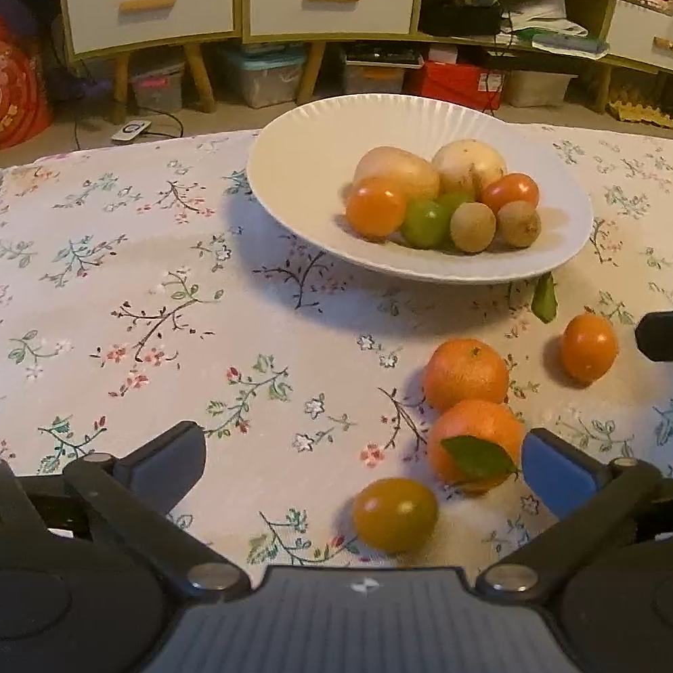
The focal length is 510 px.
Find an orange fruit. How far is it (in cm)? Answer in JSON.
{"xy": [464, 368], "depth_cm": 20.8}
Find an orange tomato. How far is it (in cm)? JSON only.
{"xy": [377, 203], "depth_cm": 25.5}
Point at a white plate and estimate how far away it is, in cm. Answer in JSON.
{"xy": [302, 160], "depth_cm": 30.9}
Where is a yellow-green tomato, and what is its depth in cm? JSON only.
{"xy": [396, 512], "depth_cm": 16.7}
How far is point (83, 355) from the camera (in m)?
0.222
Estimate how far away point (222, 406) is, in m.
0.215
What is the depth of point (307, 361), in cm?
23.7
